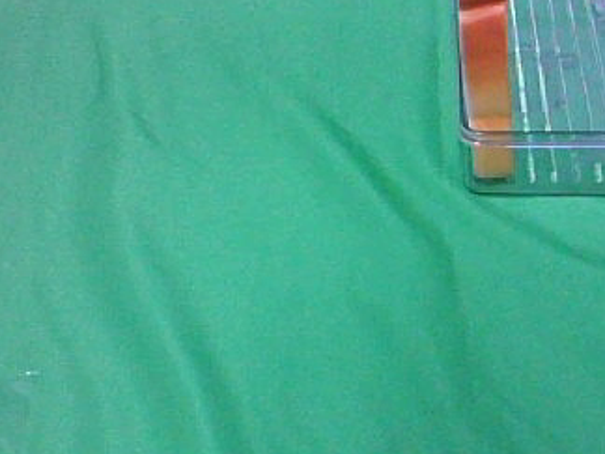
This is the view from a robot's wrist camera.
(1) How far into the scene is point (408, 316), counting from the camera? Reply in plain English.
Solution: The depth of point (408, 316) is 0.414 m.
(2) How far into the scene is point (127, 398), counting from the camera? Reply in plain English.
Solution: The depth of point (127, 398) is 0.401 m.
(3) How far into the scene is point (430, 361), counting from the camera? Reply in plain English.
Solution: The depth of point (430, 361) is 0.400 m.
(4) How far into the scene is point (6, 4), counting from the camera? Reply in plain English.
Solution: The depth of point (6, 4) is 0.564 m.
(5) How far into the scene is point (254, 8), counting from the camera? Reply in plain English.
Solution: The depth of point (254, 8) is 0.547 m.
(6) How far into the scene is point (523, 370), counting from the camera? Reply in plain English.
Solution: The depth of point (523, 370) is 0.395 m.
